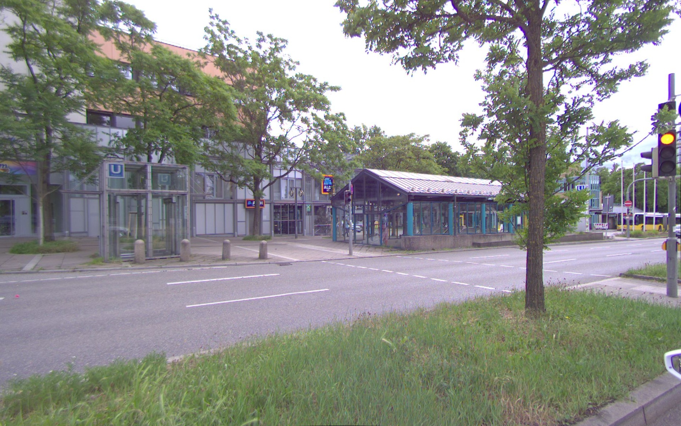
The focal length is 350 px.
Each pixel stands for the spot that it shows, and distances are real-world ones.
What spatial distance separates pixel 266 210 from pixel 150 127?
655 inches

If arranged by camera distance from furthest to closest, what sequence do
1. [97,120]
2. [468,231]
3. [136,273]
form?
[97,120] > [468,231] > [136,273]

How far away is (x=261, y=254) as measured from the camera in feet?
46.3

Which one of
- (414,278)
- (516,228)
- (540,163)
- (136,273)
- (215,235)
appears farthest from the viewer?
(215,235)

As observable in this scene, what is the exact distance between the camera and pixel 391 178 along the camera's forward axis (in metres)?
20.3

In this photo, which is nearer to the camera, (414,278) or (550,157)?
(550,157)

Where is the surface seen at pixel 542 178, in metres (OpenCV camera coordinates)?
(2.59, -0.47, 4.54)

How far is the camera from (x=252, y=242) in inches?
808

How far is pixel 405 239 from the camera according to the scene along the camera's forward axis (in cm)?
1844

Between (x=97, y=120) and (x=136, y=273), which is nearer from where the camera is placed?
(x=136, y=273)

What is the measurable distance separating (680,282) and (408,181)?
13.7 m

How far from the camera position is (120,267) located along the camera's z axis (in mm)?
11332

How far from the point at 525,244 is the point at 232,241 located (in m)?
19.0

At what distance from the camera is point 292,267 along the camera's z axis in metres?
11.2

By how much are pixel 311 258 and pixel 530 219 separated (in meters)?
10.8

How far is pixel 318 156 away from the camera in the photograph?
2330 centimetres

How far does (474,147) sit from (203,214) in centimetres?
2645

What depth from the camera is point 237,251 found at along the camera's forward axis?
15.4 meters

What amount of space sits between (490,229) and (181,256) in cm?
1942

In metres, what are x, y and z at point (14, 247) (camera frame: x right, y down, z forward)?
(-13.56, 1.26, 14.39)

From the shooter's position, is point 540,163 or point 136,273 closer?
point 540,163

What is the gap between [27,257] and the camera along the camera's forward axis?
1246 centimetres

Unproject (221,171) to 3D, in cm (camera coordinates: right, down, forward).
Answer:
(-1004, -346, 2878)
